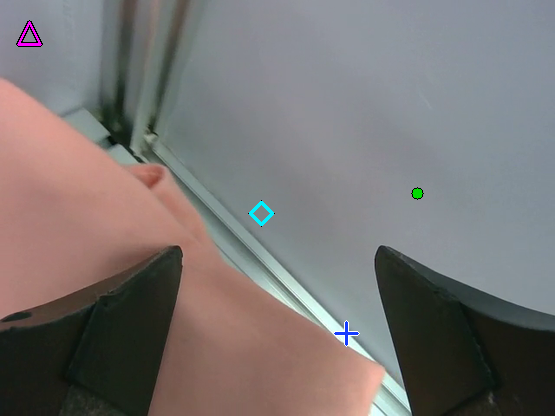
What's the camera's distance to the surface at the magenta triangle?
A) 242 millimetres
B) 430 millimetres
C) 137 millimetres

C)

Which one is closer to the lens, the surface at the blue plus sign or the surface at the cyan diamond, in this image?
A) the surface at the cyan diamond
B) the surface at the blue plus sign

A)

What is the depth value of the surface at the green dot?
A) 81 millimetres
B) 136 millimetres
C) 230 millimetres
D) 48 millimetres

B)

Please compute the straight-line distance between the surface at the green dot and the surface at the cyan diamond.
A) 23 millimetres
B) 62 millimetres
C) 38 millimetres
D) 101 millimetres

D)

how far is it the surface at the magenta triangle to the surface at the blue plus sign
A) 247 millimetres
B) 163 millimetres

A)

